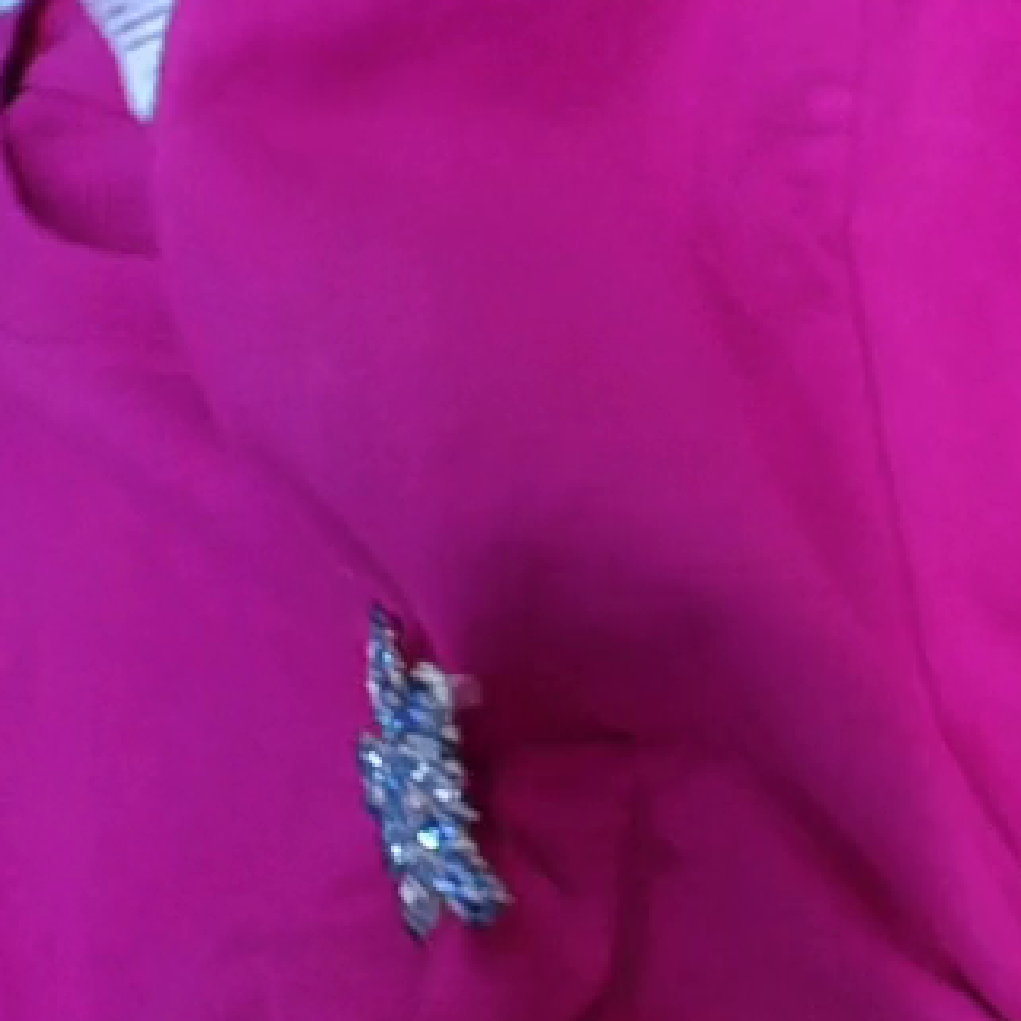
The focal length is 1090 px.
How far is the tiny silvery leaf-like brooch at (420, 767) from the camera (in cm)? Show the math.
Actual span: about 3.6 cm
Edge pixels: (390, 619), (450, 908)
Span in pixels = sqrt((450 - 390)^2 + (908 - 619)^2) = 295 px
Depth = focal length * actual span / span in pixels = 1090 * 3.6 / 295 = 13.3 cm
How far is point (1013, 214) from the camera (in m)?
0.110
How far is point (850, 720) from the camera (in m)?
0.107
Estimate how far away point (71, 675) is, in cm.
16.5
